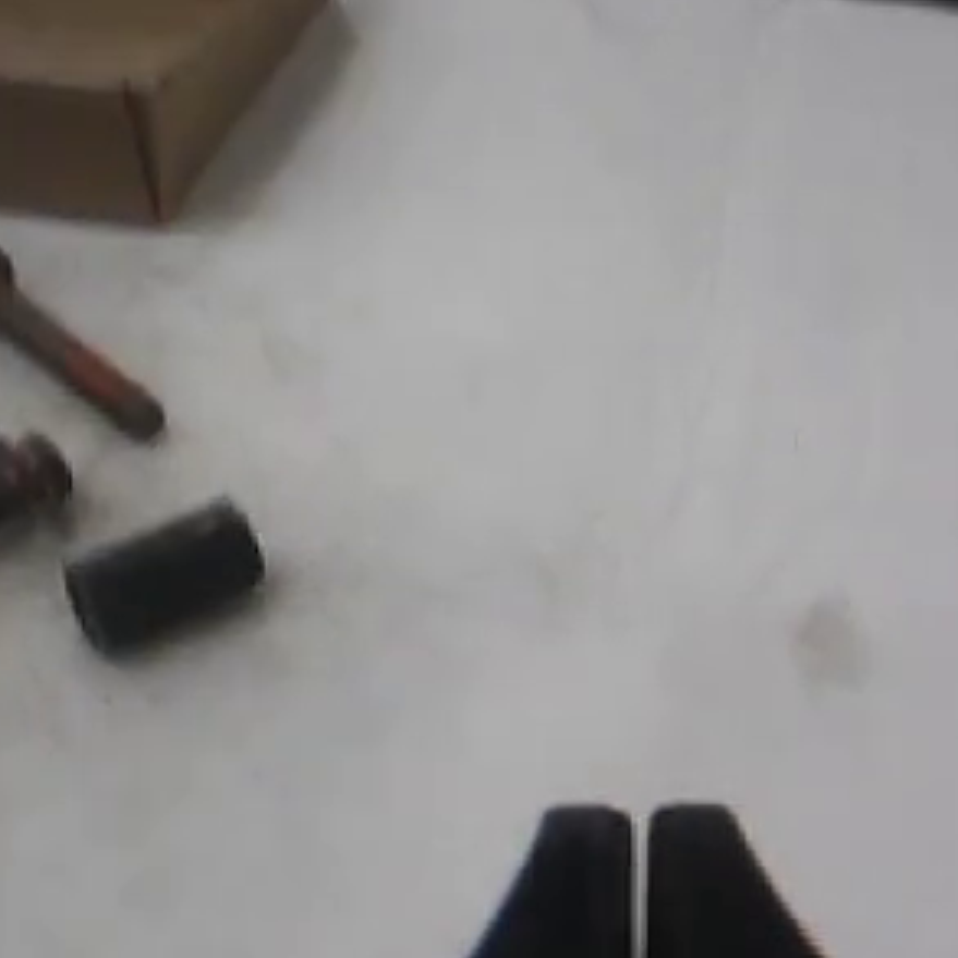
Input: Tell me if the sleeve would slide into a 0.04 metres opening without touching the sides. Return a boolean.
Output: true
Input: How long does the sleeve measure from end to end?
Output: about 0.039 metres
